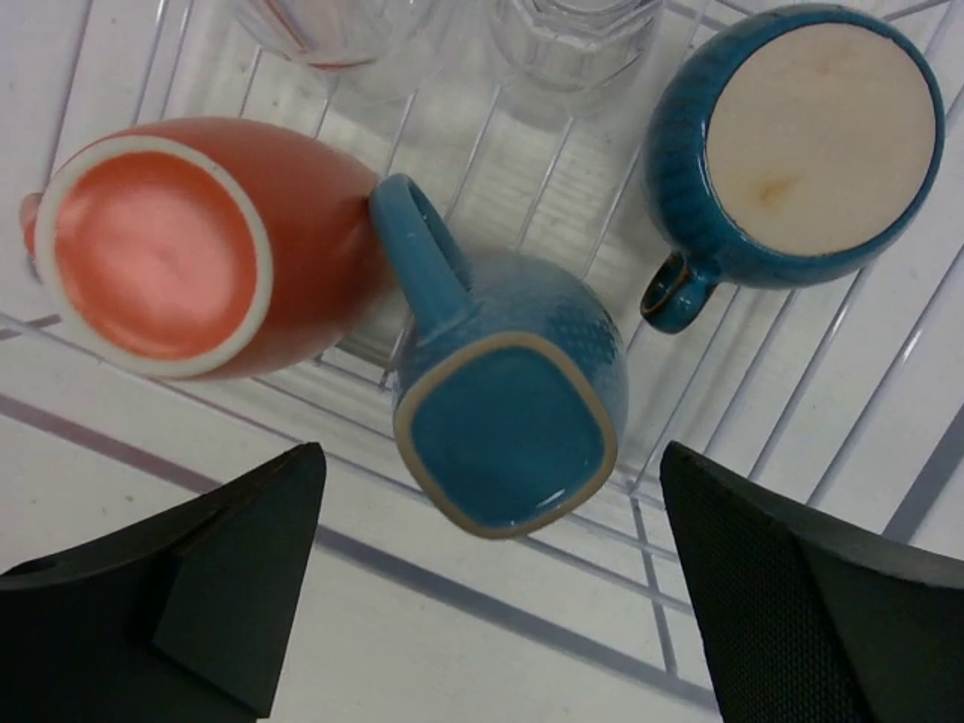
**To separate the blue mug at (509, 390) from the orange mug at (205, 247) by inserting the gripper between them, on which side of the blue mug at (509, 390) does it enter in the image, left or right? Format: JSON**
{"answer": "left"}

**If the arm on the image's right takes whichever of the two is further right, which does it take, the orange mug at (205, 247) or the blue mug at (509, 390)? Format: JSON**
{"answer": "the blue mug"}

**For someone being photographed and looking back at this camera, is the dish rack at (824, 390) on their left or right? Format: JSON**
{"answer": "left"}

